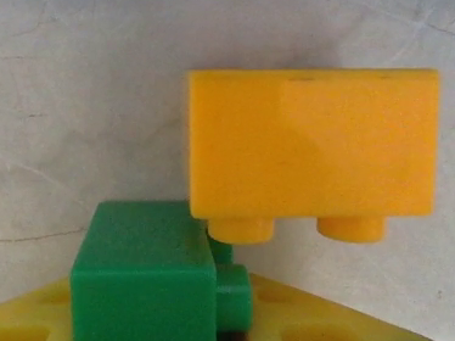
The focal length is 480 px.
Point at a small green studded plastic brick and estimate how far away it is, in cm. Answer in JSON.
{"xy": [147, 306], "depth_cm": 6.3}
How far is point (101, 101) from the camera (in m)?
0.091
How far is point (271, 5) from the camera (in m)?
0.089
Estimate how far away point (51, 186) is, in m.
0.092
